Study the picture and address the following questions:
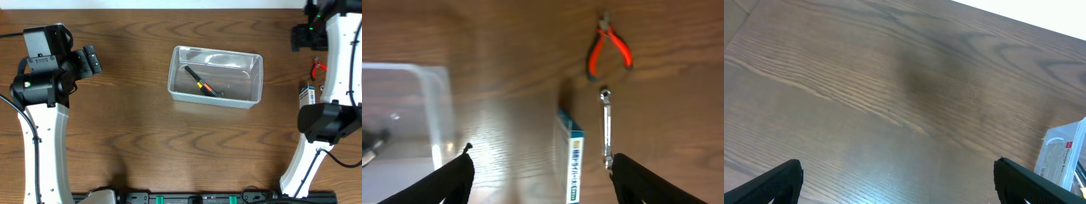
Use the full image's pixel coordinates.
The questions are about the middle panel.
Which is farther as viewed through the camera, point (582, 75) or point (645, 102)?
point (645, 102)

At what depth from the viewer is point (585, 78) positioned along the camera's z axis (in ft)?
1.041

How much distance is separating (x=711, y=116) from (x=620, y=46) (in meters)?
0.268

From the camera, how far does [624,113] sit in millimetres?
346

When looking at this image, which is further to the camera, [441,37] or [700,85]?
[700,85]

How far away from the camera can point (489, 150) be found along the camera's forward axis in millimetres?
328

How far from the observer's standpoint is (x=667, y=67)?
1.097 ft

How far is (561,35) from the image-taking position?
29.3 cm

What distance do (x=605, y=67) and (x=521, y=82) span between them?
0.478ft

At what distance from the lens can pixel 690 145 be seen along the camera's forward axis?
391mm

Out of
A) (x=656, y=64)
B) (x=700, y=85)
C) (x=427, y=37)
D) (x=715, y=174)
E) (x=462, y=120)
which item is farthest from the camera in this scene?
(x=715, y=174)

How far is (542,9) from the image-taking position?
0.915 ft

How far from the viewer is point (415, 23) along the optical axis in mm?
260

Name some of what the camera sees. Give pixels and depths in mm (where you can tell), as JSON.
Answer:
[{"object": "slim silver wrench", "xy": [606, 127], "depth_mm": 341}, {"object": "clear rectangular plastic container", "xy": [418, 113]}, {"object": "blue-and-white cardboard box", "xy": [572, 164], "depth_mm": 270}, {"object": "wooden table", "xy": [503, 46], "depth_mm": 285}]

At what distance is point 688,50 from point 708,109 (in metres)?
0.138

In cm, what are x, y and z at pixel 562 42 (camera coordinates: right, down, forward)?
(3.4, -9.4, 29.6)

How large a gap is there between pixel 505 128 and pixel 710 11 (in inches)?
16.18

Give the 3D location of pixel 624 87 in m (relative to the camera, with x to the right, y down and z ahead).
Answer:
(0.151, -0.025, 0.333)
